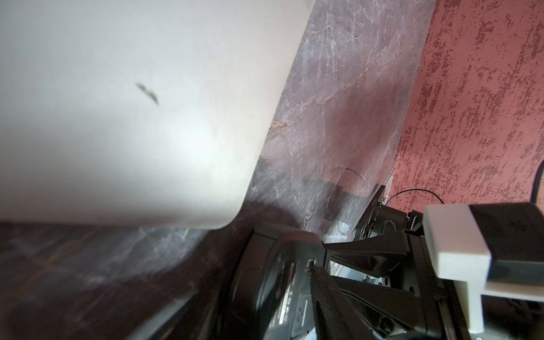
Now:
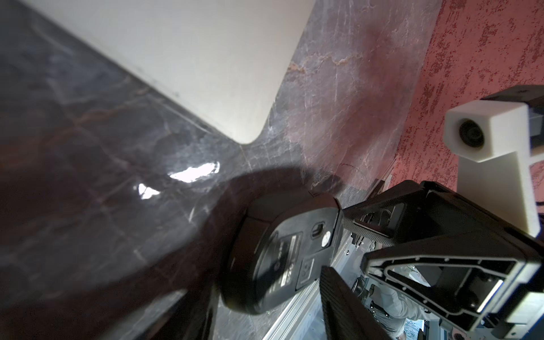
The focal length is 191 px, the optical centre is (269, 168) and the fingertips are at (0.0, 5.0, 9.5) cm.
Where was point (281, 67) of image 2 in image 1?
[256, 145]
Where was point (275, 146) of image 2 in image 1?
[261, 201]
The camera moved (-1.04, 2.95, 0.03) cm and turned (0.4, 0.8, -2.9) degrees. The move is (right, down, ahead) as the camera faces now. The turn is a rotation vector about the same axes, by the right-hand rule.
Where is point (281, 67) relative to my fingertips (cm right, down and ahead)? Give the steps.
In image 1: (256, 145)
Lens distortion: small
Corrected for the turn = (256, 145) rotated by (-0.4, -0.8, 2.9) degrees = (254, 146)
Parallax in y = 146 - 67 = 79 px
Pixels from centre = 146 - 168 = -22 px
Depth = (focal length * move down - pixels from centre * move ahead) / parallax = (191 * 2.95 - (-22) * 0.03) / 79 = (563.45 - (-0.66)) / 79 = 564.11 / 79 = 7.1 cm
Right of the camera ≈ 0.4 cm
Down from the camera ≈ -3.5 cm
Offset = (right, down, depth) - fingertips = (0.4, -3.5, 7.1) - (0.0, 5.0, 9.5) = (0.4, -8.5, -2.4) cm
Would closing now pinch that exact spot? no
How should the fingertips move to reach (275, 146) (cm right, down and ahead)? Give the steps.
In image 1: (261, 201)
Lens distortion: small
Corrected for the turn = (261, 201) rotated by (-0.4, -0.8, 2.9) degrees = (257, 202)
Parallax in y = 202 - 146 = 56 px
Pixels from centre = 202 - 168 = 34 px
Depth = (focal length * move down - pixels from centre * move ahead) / parallax = (191 * 2.95 - 34 * 0.03) / 56 = (563.45 - 1.02) / 56 = 562.43 / 56 = 10.0 cm
Right of the camera = (x - centre x) * depth / focal length = (275 - 269) * 10.0 / 191 = 0.3 cm
Down from the camera = (y - centre y) * depth / focal length = (146 - 168) * 10.0 / 191 = -1.2 cm
Offset = (right, down, depth) - fingertips = (0.3, -1.2, 10.0) - (0.0, 5.0, 9.5) = (0.3, -6.2, 0.5) cm
Would closing now pinch that exact spot? no
